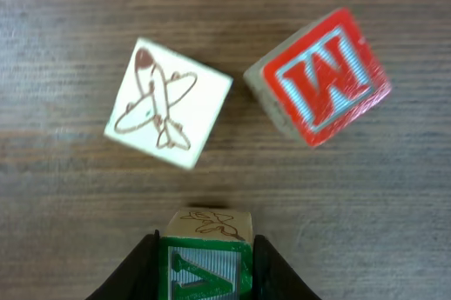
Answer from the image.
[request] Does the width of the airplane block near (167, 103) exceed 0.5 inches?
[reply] Yes.
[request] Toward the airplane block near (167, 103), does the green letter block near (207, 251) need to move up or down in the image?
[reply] Up.
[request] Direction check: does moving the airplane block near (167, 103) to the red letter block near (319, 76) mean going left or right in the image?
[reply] Right.
